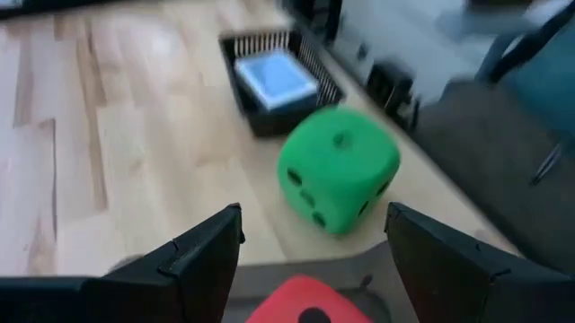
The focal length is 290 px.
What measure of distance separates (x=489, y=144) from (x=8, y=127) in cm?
74.6

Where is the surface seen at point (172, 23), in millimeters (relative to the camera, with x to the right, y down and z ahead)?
(-197, -236, 484)

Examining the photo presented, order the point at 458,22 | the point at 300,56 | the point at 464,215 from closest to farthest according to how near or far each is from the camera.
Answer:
the point at 464,215, the point at 300,56, the point at 458,22

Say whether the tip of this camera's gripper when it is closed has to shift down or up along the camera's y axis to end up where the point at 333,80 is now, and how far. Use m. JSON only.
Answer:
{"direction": "up", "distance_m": 0.111}

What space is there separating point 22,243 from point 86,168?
0.085 meters

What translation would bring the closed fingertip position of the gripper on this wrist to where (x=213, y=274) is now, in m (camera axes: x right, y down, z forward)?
(-0.030, 0.010, -0.033)

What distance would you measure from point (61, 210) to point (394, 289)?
0.306 m

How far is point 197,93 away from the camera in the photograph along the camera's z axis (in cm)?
37.8

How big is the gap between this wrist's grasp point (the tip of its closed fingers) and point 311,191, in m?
0.120

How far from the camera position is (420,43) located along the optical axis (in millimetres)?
1936

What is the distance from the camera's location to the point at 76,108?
1.162ft

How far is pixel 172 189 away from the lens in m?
0.287

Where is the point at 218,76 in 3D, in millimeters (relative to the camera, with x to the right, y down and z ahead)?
(-99, -121, 402)

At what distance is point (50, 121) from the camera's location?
1.112 feet

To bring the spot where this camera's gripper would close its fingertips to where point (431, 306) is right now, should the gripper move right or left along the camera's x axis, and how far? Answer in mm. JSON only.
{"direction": "right", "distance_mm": 29}

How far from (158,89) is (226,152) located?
148 millimetres

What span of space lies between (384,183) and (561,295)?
181mm

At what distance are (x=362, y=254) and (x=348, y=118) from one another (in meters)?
0.117

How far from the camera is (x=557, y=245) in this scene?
0.444 metres

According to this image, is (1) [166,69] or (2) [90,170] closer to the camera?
(2) [90,170]

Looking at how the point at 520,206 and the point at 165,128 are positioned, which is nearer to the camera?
the point at 165,128

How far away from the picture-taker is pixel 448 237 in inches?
3.00

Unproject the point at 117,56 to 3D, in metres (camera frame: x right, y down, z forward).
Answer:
(-0.253, -0.157, 0.421)

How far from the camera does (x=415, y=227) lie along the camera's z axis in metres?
0.086

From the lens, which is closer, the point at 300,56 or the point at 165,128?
the point at 165,128

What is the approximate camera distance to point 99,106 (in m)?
0.358

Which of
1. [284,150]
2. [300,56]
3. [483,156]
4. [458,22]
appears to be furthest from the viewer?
[458,22]
